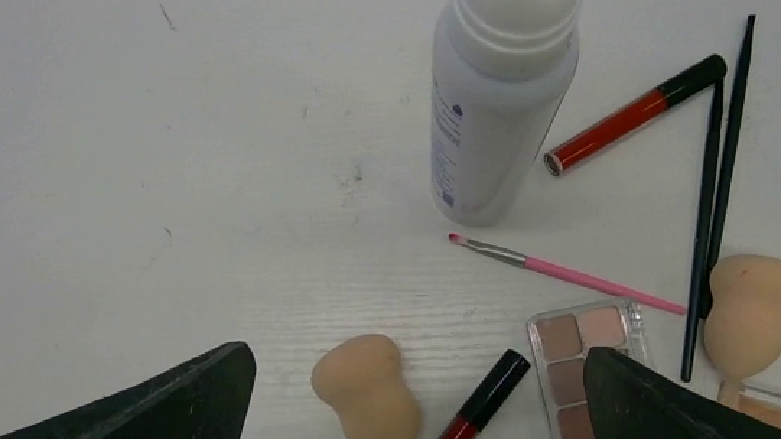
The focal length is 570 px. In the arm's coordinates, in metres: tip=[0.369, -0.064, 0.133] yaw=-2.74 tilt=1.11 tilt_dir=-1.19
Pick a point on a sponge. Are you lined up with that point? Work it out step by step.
Sponge: pixel (365, 397)
Where the gripper would land if lowered vertically: (417, 385)
Offset right in the picture ≈ -0.020 m
Offset up in the picture ≈ -0.007 m
Picture right, in the arm's axes = (cos(yaw), sin(yaw)) = (cos(-2.74), sin(-2.74)) = (-0.920, -0.391)
Picture up, in the arm's axes = (-sin(yaw), cos(yaw)) = (0.391, -0.920)
Move = offset right * picture right + offset up * picture up = -0.020 * (-0.920, -0.391) + (-0.007) * (0.391, -0.920) = (0.016, 0.014) m
New position = tip + move = (0.369, -0.064) + (0.016, 0.014) = (0.385, -0.050) m
Distance to move = sqrt(0.016^2 + 0.014^2) = 0.021 m
Lined up (within 0.02 m)? 0.021 >= 0.02, so no
